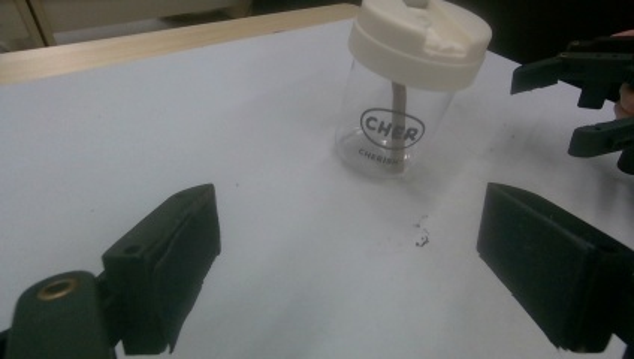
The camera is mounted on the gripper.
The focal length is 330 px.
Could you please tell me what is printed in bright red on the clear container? The printing on the clear container is grey rather than red, and it reads "CHER".
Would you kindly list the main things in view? Lidded clear container, white tabletop, dark gripper jaws
I'd like to know how much farther the surface at (274,124) is than the surface at (229,295) from where the camera is. Report lengths in cm. A rough figure will do. Leave out the unit. 11
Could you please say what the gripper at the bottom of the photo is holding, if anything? Nothing; its jaws are open and empty
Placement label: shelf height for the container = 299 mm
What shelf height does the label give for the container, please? 299 mm
camera to the surface at (588,331) longer than camera to the jar located at (407,96)? (yes/no) No.
